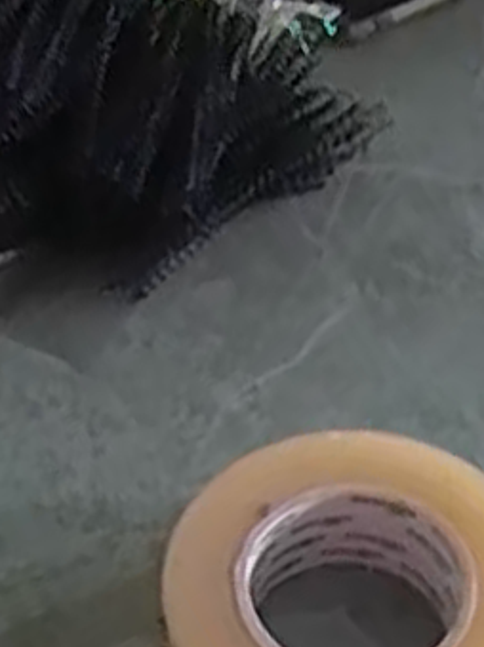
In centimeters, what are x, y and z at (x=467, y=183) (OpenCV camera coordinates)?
(11.5, -7.0, 66.5)

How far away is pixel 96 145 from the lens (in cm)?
63.0

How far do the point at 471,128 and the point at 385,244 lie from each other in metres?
0.10

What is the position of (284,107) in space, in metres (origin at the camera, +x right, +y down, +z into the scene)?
(0.022, -0.112, 0.677)

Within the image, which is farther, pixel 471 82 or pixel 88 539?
pixel 471 82

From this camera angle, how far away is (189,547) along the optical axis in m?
0.44

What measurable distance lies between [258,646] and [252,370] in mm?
182

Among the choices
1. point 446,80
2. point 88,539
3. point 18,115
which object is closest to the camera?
point 88,539

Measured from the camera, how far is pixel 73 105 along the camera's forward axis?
0.64 m

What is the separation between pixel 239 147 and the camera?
65.2 cm

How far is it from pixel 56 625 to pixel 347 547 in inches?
4.69

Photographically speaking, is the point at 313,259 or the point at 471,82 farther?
the point at 471,82

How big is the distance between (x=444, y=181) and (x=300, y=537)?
256 mm

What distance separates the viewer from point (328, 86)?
0.70 meters

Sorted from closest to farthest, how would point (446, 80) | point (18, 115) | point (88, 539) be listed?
point (88, 539), point (18, 115), point (446, 80)

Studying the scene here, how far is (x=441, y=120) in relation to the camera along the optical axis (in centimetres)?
69.7

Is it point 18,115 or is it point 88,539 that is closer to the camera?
point 88,539

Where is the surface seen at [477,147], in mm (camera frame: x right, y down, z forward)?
(123, -91, 684)

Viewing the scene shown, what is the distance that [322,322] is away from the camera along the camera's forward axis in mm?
593

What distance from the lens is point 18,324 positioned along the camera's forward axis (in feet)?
1.97

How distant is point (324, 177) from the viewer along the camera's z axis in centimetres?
66.1

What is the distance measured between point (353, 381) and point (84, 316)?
131 millimetres

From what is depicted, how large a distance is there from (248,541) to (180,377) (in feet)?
0.45
